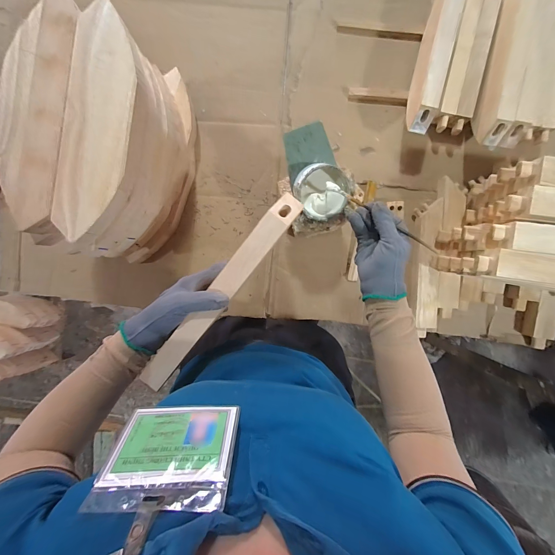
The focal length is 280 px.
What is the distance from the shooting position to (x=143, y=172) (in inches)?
16.93

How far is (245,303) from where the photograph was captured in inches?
24.35

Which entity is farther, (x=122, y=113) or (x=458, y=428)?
(x=458, y=428)

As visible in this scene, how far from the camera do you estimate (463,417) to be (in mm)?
1393

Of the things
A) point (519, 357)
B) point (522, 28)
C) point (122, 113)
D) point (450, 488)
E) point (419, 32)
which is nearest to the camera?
point (450, 488)

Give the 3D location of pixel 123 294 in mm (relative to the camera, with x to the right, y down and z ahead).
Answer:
(-381, 43, 685)

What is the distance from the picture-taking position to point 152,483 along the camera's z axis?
20.4 cm

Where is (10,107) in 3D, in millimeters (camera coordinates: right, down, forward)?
(-373, -238, 387)

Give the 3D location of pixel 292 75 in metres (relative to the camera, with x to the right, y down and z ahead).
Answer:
(0.034, -0.443, 0.610)

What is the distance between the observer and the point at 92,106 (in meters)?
0.384

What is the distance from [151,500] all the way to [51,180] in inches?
16.46

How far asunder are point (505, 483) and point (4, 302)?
2.493m

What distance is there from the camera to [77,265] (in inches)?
24.84

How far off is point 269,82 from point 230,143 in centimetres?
16.1

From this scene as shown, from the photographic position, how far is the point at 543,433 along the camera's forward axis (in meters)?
1.341

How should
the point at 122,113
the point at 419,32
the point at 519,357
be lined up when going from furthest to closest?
the point at 519,357 > the point at 419,32 > the point at 122,113

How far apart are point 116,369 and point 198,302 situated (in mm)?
134

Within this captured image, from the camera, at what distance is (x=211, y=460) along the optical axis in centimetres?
21.8

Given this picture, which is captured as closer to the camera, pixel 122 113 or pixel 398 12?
pixel 122 113

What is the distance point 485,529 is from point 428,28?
2.621 feet

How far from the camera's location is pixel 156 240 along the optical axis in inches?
23.77

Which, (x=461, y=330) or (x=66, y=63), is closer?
(x=66, y=63)

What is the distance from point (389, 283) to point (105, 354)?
37.7 cm
